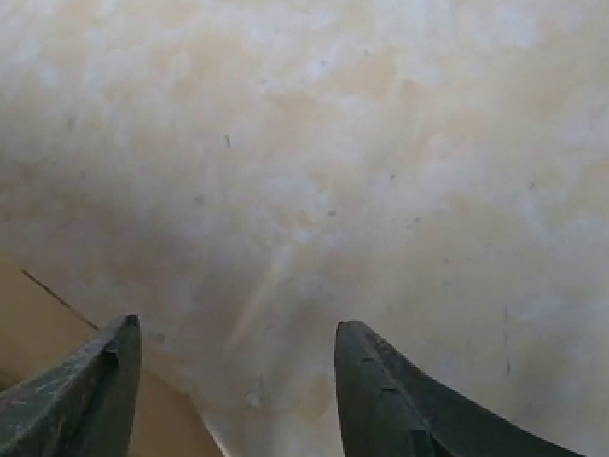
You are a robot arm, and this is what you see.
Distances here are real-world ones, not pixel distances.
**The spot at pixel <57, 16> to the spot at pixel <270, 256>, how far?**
Best guess: 21.7 cm.

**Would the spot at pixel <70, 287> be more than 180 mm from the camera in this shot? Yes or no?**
yes

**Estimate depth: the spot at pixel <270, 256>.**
Maybe 28.8 cm.

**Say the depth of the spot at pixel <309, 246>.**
About 28.2 cm from the camera.

